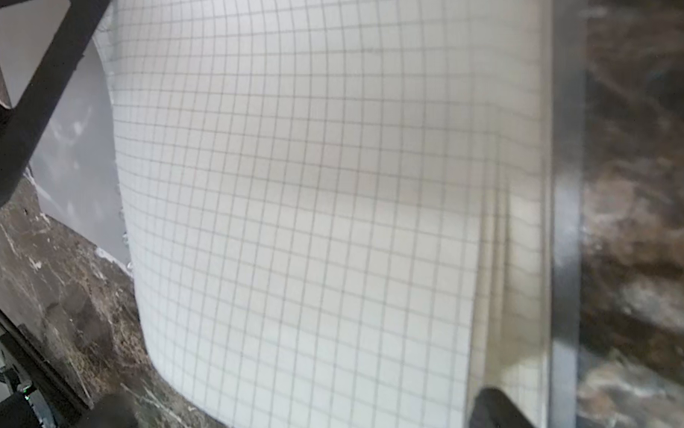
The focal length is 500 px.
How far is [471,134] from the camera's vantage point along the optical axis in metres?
0.10

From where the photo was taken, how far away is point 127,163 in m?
0.17

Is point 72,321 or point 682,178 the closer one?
point 682,178

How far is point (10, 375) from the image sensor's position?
47.2 centimetres

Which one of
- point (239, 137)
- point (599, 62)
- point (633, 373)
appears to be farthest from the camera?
point (239, 137)

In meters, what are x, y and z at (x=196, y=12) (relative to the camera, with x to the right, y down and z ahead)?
(-0.043, -0.055, 0.137)

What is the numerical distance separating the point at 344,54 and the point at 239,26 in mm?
35

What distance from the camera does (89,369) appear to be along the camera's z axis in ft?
1.17

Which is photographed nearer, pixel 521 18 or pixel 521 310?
pixel 521 18

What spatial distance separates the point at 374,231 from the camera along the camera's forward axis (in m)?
0.12

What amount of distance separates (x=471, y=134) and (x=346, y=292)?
1.74 inches

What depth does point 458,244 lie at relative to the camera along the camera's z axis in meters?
0.11

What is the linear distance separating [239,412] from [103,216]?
148 millimetres

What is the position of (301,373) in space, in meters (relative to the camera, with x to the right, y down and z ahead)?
(-0.010, 0.034, 0.126)

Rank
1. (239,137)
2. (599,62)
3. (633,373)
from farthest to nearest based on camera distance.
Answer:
(239,137) > (633,373) > (599,62)

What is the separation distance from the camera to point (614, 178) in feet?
0.30

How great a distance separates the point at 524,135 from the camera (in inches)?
3.89

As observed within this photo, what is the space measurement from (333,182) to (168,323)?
0.223 ft

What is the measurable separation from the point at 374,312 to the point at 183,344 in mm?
62

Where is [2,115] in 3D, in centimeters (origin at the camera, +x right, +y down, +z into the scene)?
(-11.9, -3.2, 16.3)

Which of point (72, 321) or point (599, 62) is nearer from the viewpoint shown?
point (599, 62)

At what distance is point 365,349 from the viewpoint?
0.391 feet
